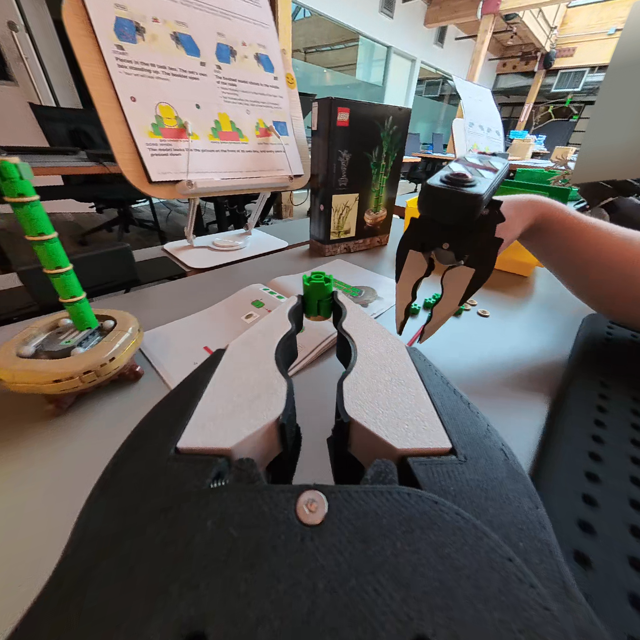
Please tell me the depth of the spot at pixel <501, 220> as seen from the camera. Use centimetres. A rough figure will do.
About 24 centimetres from the camera.
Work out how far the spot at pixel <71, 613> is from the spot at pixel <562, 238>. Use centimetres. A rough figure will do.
42 centimetres or so.
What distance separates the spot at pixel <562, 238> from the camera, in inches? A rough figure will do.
12 inches, roughly.
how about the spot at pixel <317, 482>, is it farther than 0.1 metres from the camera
Yes
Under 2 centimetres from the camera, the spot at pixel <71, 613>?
No
